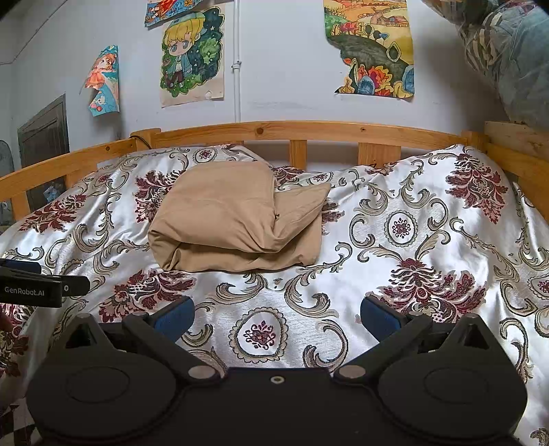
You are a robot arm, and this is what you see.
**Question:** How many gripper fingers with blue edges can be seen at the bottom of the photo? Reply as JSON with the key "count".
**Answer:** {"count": 2}

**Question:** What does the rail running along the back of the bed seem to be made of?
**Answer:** light-coloured wood

**Question:** How far is the spot at [219, 246] from me, looking through this camera? Reply in plain English.
**Answer:** The spot at [219, 246] sits about 35.1 cm away.

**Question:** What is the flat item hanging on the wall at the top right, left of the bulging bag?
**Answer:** a colourful illustrated poster

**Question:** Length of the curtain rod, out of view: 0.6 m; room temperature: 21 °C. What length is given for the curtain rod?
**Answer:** The curtain rod's length is given as 0.6 m.

**Question:** distance camera the wooden-railed bed at pixel [309, 128]
Reply in plain English.
**Answer:** That's 63.8 cm.

**Question:** I'd like the distance from the camera to the spot at [428, 188]. Reply in plain English.
**Answer:** Its depth is about 43.6 cm.

**Question:** The spot at [101, 221] is less than 20 cm from camera, true? Write 1 for yes and 0 for no.
**Answer:** 0

